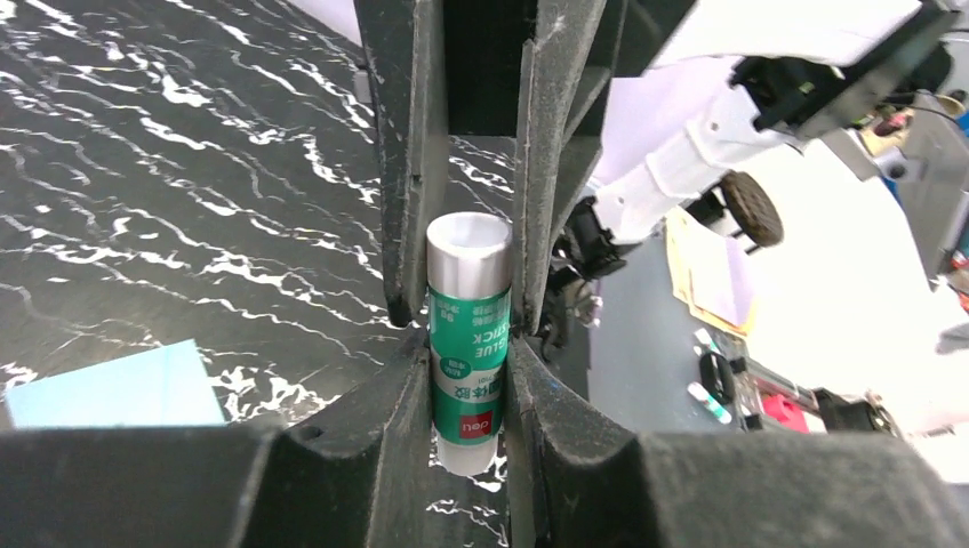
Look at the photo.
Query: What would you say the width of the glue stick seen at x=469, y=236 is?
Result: Edge to edge, the glue stick seen at x=469, y=236 spans 0.018 metres.
